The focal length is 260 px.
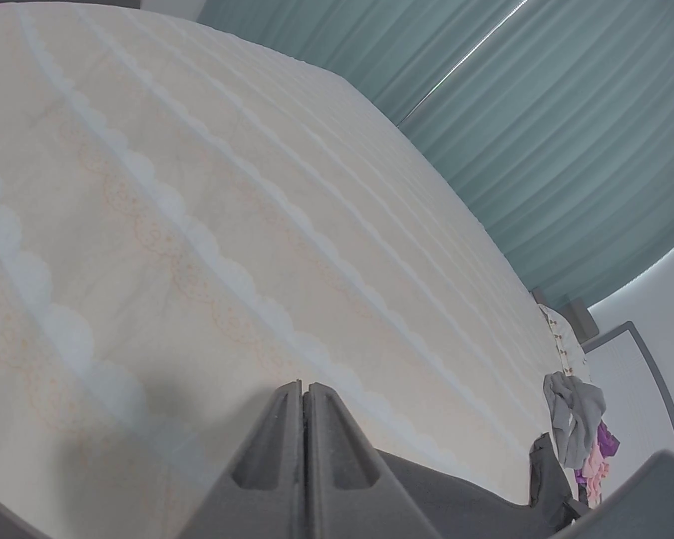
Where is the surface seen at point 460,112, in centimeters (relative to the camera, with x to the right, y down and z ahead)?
(67.3, -82.1, 118.6)

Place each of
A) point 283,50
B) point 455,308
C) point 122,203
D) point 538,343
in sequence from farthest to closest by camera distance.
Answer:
point 283,50
point 538,343
point 455,308
point 122,203

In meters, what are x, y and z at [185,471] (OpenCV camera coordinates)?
(-0.053, 0.075, 0.071)

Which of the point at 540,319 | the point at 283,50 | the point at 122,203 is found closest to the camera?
the point at 122,203

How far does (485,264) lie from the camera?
610 mm

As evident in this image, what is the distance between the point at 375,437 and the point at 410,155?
76.7 centimetres

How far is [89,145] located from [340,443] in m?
0.19

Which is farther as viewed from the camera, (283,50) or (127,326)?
(283,50)

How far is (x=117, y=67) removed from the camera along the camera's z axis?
138 mm

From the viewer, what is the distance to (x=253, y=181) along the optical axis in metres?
0.18

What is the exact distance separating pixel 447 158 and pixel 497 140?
0.29 metres

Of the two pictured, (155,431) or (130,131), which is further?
(130,131)

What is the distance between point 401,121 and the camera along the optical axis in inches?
51.86

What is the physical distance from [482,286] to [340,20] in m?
1.58

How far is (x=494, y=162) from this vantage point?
4.119 feet

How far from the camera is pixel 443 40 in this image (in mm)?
1011

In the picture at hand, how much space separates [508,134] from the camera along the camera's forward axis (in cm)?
115.2

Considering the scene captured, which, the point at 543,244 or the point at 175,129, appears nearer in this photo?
the point at 175,129

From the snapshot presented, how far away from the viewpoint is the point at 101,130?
0.11 m

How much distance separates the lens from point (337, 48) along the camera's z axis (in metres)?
1.20

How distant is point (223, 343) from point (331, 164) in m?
0.24

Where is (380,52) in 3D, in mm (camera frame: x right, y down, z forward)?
(266, -1172, 1149)

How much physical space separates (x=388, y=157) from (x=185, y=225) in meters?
0.48
